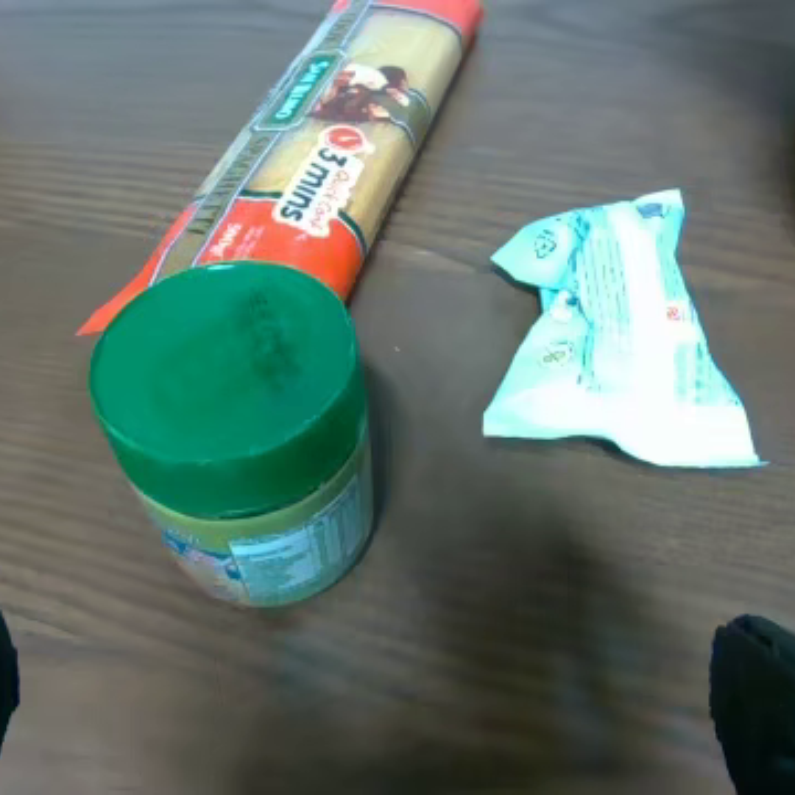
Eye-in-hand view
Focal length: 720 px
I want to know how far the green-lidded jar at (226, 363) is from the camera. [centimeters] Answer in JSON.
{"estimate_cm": 17.1}

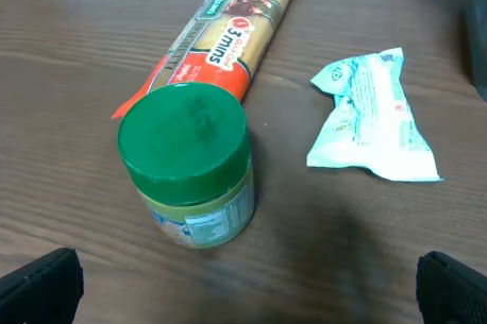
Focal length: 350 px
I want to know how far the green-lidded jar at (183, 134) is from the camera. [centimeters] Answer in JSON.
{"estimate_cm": 17.0}

